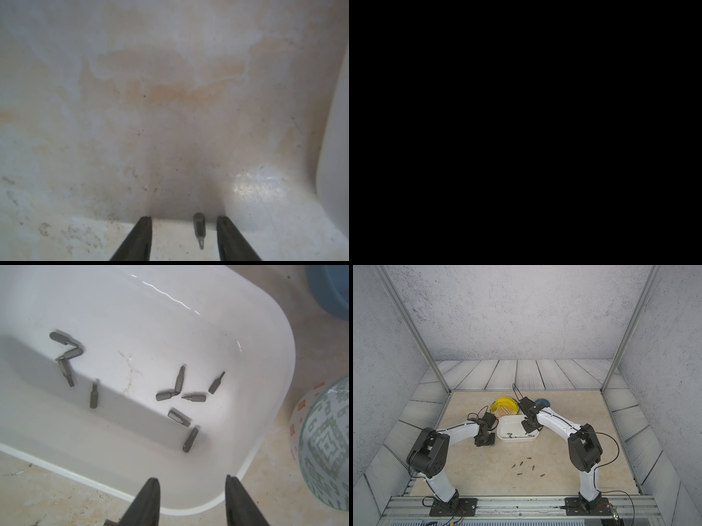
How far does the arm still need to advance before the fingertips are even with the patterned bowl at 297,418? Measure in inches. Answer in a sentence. Measured along the approach axis, the fingertips are short of the patterned bowl at 297,418 by 2.5 inches.
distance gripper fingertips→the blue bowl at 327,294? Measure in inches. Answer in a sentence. Measured from the fingertips, the blue bowl at 327,294 is 6.5 inches away.
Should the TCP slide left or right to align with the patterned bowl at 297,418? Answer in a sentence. The side of the gripper that the patterned bowl at 297,418 is on is the right.
